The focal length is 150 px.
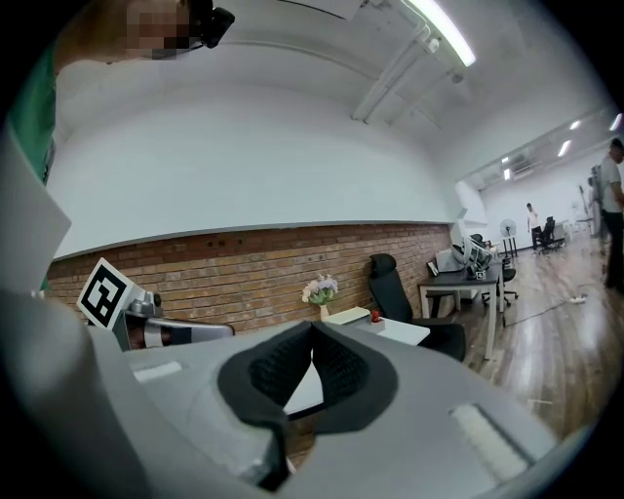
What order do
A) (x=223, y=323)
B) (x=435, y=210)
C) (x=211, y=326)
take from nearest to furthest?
(x=211, y=326), (x=223, y=323), (x=435, y=210)

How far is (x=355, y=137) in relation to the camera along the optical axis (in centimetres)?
132.1

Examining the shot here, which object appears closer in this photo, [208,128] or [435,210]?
[208,128]

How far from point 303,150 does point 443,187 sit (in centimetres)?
258.5

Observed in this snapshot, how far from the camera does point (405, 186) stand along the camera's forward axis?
144.8 cm

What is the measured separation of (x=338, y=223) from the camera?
1072 millimetres

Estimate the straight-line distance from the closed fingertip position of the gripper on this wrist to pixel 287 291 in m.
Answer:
0.874

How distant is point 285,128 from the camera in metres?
1.026

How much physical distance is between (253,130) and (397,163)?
5.298 feet

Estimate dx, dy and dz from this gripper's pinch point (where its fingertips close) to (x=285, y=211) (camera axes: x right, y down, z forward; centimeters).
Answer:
(-16.8, -29.0, 78.4)

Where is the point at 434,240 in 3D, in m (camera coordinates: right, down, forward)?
(1.705, -0.123, 1.730)

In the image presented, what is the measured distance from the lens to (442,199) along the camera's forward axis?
185.5cm

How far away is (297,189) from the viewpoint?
95.1 centimetres

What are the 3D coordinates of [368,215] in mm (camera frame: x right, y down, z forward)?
(439, -266, 1125)

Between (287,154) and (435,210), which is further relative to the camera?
(435,210)

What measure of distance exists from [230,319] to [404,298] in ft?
4.390

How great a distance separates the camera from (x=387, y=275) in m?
1.149

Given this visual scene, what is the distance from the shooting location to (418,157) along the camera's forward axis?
6.108 ft

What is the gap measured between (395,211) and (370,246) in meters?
0.433

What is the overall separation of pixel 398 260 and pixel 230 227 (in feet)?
4.815

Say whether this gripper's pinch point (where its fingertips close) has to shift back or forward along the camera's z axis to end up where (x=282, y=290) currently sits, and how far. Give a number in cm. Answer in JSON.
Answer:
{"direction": "forward", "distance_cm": 81.7}

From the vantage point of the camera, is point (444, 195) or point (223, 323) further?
point (444, 195)

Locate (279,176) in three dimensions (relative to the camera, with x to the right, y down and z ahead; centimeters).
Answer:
(-22.9, -48.8, 92.2)

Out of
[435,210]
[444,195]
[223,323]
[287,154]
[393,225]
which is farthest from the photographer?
[444,195]

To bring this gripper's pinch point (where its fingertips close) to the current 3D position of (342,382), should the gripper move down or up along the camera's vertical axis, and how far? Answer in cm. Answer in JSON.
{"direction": "down", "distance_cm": 2.4}

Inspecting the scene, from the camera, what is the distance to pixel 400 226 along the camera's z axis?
146.9 cm

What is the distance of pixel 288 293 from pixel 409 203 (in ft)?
4.988
